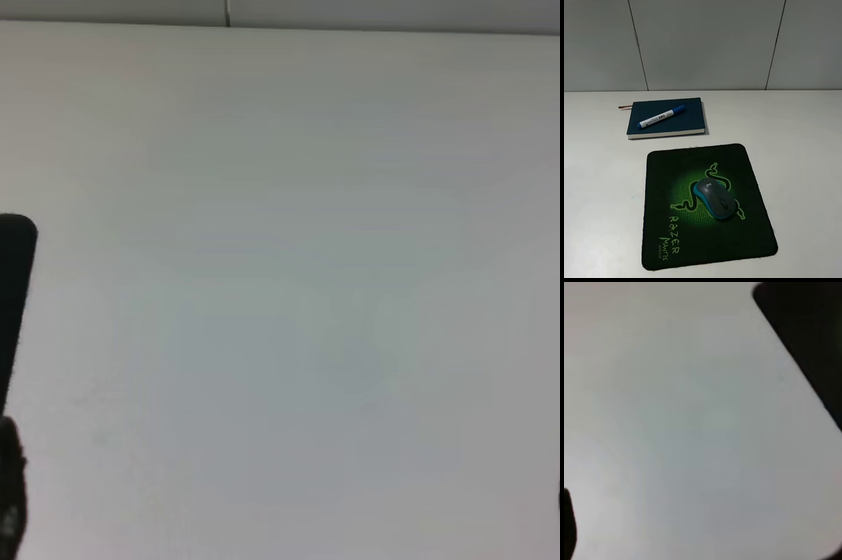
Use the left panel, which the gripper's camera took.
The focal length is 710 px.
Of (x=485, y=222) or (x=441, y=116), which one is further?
(x=441, y=116)

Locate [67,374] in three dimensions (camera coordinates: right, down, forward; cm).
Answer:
(-12.7, 5.6, 42.5)

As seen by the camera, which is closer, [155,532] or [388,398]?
[155,532]

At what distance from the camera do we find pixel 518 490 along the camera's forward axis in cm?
38.5

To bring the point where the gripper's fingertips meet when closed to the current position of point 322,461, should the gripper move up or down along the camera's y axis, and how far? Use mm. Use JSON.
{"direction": "down", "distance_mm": 70}

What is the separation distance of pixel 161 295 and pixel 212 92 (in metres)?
0.221

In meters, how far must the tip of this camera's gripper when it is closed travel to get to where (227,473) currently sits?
0.280

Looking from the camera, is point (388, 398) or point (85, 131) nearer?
point (388, 398)

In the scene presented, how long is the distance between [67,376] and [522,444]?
0.868 ft

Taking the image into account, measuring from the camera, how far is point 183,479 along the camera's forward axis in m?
0.385

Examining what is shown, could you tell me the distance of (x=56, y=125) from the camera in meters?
0.573

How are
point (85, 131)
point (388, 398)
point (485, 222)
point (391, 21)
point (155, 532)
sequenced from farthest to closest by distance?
point (391, 21), point (85, 131), point (485, 222), point (388, 398), point (155, 532)

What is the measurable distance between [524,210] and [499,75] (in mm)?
167

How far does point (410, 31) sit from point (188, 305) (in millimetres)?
370

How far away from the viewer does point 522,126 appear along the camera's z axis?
582mm

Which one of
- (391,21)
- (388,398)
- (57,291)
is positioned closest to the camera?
(388,398)

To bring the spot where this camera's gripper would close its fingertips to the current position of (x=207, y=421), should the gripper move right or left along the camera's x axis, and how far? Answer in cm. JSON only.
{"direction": "left", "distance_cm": 4.3}

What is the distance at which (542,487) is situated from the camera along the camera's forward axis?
15.21 inches

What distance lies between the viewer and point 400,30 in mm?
669

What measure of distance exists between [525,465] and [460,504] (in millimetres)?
45

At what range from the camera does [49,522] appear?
37.0cm

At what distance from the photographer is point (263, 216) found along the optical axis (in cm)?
51.2

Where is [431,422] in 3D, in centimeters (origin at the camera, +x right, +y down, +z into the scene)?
(8.6, 8.2, 40.9)

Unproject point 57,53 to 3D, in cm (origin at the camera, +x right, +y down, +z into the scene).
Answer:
(-19.8, -20.2, 63.6)

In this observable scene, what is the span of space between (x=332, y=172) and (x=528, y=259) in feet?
0.509

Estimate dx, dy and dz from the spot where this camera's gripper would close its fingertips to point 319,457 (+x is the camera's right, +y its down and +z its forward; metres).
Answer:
(0.021, 0.068, 0.275)

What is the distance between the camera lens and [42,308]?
0.455 meters
